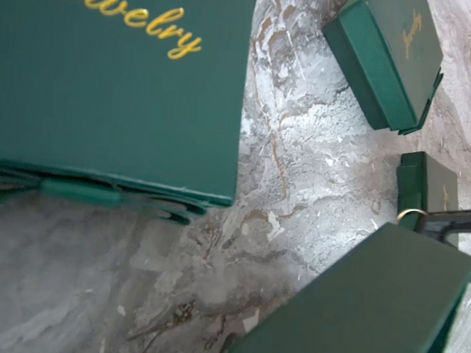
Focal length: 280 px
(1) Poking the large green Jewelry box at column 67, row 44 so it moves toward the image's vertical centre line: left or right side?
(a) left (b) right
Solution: a
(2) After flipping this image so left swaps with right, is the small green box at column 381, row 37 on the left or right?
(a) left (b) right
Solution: a
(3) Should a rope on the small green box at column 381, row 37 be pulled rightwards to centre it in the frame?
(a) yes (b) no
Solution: b
